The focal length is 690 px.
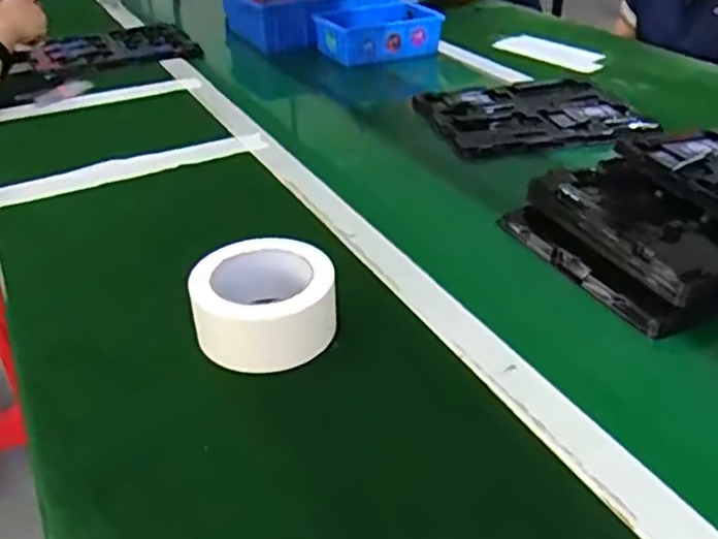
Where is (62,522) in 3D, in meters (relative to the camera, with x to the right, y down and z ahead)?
(-0.185, 0.158, 0.433)

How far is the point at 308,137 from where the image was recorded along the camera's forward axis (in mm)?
1669

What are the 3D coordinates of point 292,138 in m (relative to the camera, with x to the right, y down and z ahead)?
(-0.159, -0.312, 1.659)

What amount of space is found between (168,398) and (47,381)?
0.364 feet

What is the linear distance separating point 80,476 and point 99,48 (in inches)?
35.66

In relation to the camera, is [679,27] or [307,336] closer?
[307,336]

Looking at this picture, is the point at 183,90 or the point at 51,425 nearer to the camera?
the point at 51,425

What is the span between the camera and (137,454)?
47.3 cm

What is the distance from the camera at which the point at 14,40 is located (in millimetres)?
1028

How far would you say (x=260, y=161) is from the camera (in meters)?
0.857

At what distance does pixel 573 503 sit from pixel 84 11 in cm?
109.8

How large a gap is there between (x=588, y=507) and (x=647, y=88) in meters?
0.838

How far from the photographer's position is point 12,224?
73.8cm

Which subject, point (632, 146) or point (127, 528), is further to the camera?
point (632, 146)

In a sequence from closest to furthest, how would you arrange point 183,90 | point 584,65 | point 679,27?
point 183,90 < point 584,65 < point 679,27

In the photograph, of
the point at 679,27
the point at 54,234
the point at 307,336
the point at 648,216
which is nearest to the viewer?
the point at 307,336

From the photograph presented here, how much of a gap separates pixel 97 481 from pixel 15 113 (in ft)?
2.207

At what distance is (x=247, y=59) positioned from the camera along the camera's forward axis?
1.451 m

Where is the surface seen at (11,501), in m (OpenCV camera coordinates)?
(-0.662, 0.441, 1.324)

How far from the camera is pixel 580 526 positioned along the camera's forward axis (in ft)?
1.397

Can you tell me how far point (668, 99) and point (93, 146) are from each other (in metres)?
0.876

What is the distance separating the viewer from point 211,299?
52.8cm

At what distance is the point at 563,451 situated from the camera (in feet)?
1.499
